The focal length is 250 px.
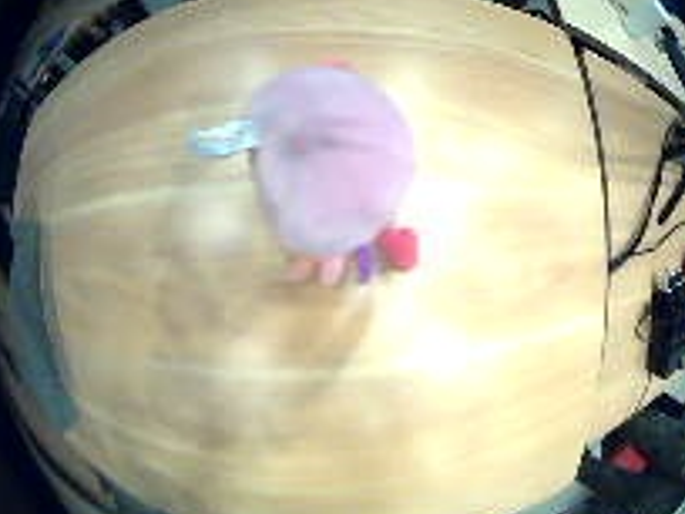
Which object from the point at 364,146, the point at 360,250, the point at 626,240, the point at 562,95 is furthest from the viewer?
the point at 626,240

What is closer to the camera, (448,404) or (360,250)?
(360,250)

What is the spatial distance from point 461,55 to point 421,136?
0.381ft

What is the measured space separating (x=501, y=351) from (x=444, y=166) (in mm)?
195

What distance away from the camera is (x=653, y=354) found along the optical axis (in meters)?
0.21

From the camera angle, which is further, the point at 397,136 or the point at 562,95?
the point at 562,95

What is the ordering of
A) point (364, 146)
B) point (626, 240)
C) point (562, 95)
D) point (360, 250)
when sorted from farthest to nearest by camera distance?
1. point (626, 240)
2. point (562, 95)
3. point (360, 250)
4. point (364, 146)

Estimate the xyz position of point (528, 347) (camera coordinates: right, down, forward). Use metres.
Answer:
(0.187, 0.104, 0.209)

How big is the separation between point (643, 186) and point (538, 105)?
1.002 ft

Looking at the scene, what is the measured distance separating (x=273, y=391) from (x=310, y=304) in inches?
3.75

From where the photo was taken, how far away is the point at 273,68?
21.4 cm

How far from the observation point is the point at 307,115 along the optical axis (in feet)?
0.41

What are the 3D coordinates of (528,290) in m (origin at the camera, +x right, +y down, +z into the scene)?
(0.184, 0.040, 0.206)

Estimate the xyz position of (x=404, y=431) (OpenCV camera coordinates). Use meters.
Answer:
(0.049, 0.178, 0.225)

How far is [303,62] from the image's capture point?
8.33 inches

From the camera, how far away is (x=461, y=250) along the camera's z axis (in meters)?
0.21

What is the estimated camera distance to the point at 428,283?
214 mm

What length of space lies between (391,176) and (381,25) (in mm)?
204

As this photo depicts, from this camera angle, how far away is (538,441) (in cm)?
21.4

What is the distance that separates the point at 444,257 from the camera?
8.32 inches

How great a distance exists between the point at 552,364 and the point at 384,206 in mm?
266

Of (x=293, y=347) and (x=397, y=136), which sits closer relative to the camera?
(x=397, y=136)

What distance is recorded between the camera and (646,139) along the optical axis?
20.0 centimetres
